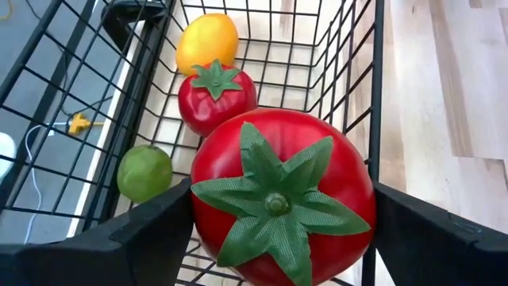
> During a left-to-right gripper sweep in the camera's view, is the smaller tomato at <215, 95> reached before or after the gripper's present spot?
before
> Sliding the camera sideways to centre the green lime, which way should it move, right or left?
left
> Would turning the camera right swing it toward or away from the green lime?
away from
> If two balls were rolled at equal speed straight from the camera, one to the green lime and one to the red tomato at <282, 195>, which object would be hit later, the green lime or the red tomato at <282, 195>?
the green lime
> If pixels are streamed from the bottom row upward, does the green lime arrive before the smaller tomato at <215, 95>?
yes
